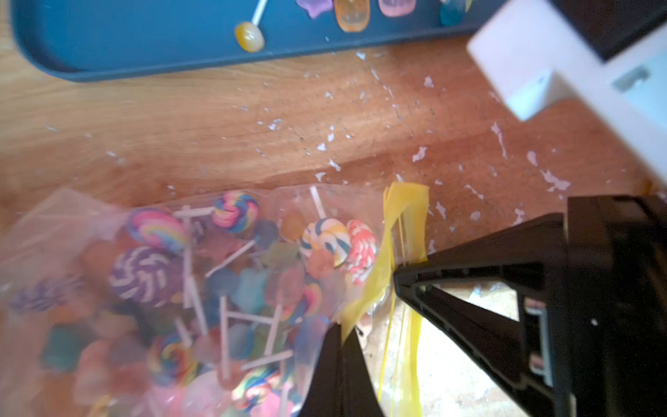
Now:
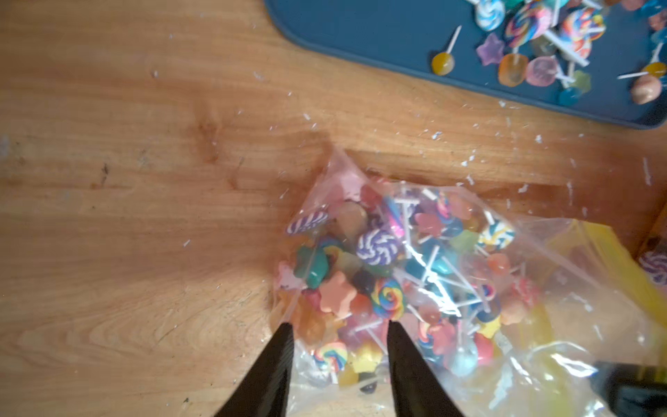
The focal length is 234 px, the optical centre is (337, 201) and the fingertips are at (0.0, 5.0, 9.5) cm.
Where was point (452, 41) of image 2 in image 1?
[262, 4]
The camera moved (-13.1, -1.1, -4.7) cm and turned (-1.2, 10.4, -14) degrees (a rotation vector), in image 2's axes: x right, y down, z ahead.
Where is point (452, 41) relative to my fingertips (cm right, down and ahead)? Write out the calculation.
In image 1: (262, 4)
Lens distortion: small
With the camera's turn undone = (262, 4) rotated by (1.2, -10.4, 14) degrees = (267, -35)
Disparity in x = 267 − 452 = -185 px
Pixels from centre = 267 − 337 = -70 px
Depth = (focal length × move right − pixels from centre × move ahead) / disparity = (234 × (-13.1) − (-70) × (-4.7)) / (-185) = (-3065.4 − 329) / (-185) = -3394.4 / (-185) = 18.3 cm
Right of the camera ≈ 9.1 cm
Down from the camera ≈ -11.7 cm
Offset = (right, down, depth) − fingertips = (9.1, -11.7, 18.3) − (0.0, 5.0, 9.5) = (9.1, -16.7, 8.8) cm
Would closing now pinch that exact spot? no
